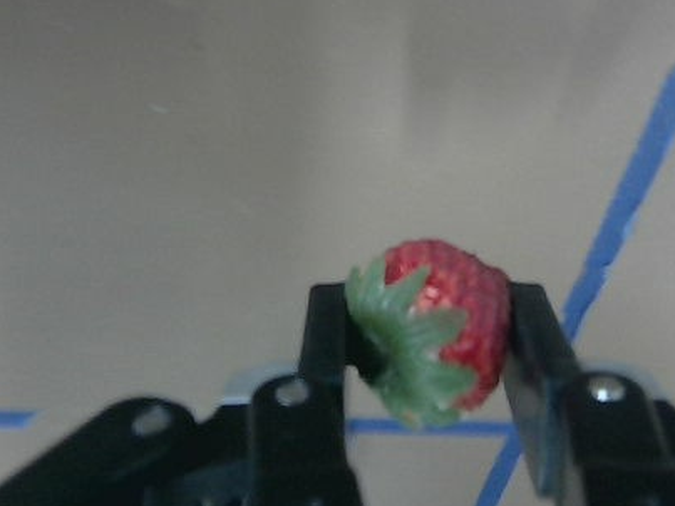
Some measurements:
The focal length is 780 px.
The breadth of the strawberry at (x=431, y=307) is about 26 millimetres.
